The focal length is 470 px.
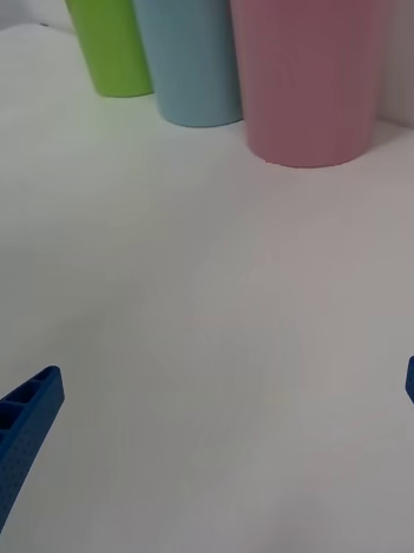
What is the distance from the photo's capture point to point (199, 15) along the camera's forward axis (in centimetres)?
48.8

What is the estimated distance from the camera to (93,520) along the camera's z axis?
275mm

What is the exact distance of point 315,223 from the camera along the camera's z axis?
0.428 meters

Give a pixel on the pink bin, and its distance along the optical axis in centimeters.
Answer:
(314, 40), 39.5 centimeters

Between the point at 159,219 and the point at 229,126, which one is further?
the point at 229,126

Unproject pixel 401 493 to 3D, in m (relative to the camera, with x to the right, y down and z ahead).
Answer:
(0.109, 0.121, 0.260)

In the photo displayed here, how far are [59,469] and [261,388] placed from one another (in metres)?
0.137

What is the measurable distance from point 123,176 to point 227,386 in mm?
301

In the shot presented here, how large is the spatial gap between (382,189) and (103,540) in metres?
0.377

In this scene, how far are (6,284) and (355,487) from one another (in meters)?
0.329

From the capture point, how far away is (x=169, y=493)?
0.918 ft

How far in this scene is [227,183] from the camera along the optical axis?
1.615 feet

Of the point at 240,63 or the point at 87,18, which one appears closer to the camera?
the point at 240,63

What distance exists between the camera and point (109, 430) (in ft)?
1.027

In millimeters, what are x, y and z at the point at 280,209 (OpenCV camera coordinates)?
(72, -66, 451)

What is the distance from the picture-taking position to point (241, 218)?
1.471ft

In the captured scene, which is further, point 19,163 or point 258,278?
point 19,163

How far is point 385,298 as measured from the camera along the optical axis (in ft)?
1.169
